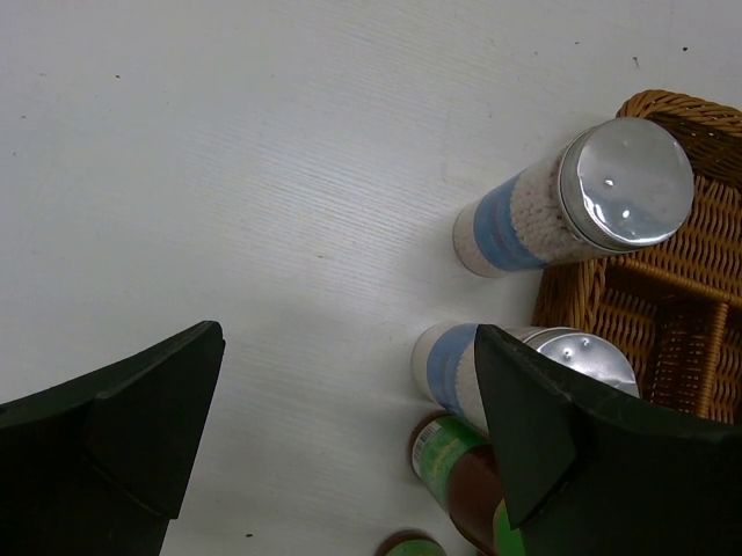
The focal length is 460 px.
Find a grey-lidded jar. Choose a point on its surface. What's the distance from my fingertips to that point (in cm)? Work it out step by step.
Where the fingertips would meet: at (345, 333), depth ≈ 14.9 cm
Grey-lidded jar: at (611, 194), depth ≈ 18.9 cm
Ahead = object depth - fingertip depth = 18.9 - 14.9 = 4.0 cm
Right of the fingertips ≈ 11.0 cm
Down from the fingertips ≈ -5.4 cm
Distance = √(ahead² + right² + down²) = √(4.0² + 11.0² + (-5.4)²) = 12.9 cm
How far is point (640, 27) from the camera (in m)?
0.373
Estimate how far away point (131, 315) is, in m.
0.295
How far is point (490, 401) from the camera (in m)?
0.130
